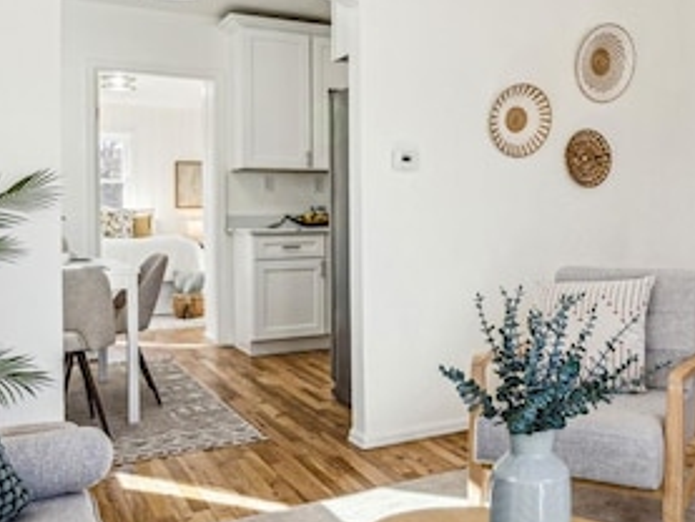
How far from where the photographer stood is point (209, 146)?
21.4 ft

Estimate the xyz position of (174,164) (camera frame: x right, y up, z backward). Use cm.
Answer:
(-216, 127, -1063)

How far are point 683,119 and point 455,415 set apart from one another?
7.42 ft

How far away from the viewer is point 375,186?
363cm

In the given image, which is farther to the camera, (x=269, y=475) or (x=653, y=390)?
(x=269, y=475)

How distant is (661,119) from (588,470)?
2713mm

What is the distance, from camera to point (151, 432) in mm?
4131

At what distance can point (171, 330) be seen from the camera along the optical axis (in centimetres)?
772

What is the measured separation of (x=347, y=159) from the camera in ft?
13.5

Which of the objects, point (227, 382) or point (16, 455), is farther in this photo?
point (227, 382)

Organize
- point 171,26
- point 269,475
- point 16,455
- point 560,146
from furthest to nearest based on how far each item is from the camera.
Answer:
point 171,26 > point 560,146 > point 269,475 > point 16,455

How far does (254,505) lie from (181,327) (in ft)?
16.4

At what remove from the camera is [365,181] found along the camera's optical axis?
361 centimetres

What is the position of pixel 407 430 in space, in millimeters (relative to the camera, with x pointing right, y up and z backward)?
(306, -814, -3741)

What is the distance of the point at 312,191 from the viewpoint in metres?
6.74

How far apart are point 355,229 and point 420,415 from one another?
958 mm

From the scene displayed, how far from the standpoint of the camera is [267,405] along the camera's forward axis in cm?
461

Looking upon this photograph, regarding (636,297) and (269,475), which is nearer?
(636,297)

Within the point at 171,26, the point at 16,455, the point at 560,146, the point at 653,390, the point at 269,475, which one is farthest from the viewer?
the point at 171,26

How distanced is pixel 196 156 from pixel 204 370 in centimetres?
567

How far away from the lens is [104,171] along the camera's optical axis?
1045 cm

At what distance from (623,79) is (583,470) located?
8.62ft

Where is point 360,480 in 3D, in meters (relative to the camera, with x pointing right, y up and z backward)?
(0.07, -0.90, -3.23)
